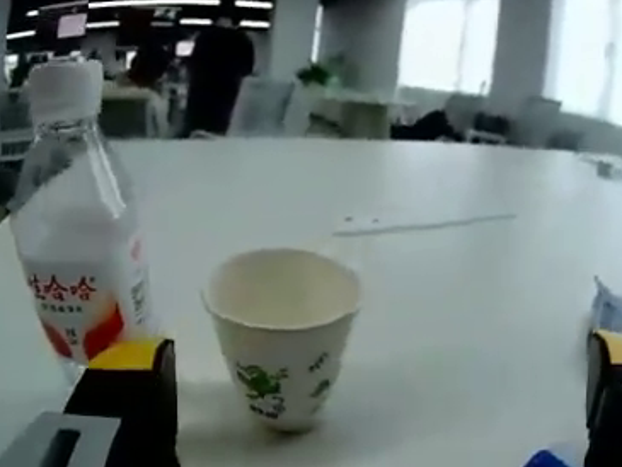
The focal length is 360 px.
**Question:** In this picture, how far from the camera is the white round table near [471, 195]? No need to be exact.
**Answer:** 23 in

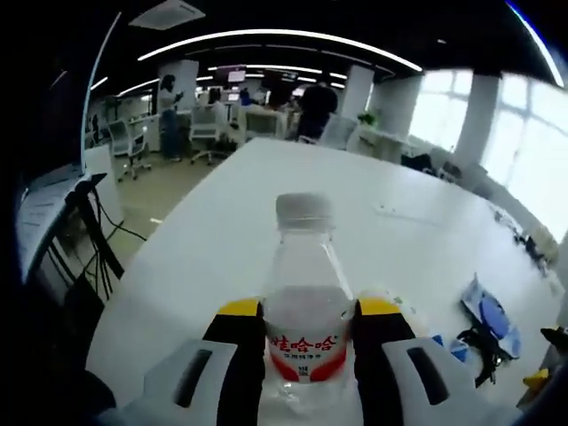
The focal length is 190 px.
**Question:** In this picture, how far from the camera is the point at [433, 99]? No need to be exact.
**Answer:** 104 in

